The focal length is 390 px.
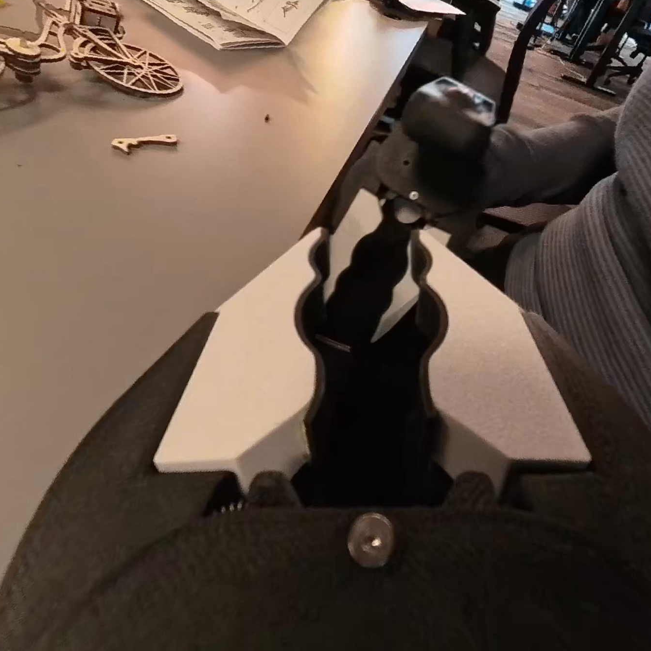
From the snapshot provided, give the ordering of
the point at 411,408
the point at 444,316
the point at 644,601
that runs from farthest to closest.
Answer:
the point at 411,408, the point at 444,316, the point at 644,601

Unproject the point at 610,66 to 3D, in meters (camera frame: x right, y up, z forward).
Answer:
(3.163, 2.873, 3.615)

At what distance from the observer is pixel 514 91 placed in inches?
40.02

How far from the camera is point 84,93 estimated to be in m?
0.287

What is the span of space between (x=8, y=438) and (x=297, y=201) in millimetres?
176

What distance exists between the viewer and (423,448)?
0.572 feet

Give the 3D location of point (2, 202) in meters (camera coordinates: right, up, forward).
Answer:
(-0.157, 0.063, 0.210)

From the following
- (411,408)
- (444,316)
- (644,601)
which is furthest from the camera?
(411,408)

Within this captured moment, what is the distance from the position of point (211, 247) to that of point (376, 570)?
0.188 meters

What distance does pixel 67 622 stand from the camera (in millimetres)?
56

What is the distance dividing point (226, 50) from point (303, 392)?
1.442ft

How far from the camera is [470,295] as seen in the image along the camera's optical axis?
96 mm

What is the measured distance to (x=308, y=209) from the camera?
0.807 ft

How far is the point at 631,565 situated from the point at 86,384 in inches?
6.60

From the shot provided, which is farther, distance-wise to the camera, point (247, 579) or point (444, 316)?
point (444, 316)

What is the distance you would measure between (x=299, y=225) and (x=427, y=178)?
0.094 meters

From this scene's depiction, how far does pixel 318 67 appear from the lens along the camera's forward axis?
40.5 centimetres

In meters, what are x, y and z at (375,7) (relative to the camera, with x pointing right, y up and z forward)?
(0.093, 0.590, 0.645)

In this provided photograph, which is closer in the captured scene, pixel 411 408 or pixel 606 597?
pixel 606 597

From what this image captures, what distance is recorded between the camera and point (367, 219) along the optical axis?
0.887 ft

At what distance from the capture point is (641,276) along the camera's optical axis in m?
0.171

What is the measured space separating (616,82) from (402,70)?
16.286 feet

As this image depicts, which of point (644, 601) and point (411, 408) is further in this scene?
point (411, 408)
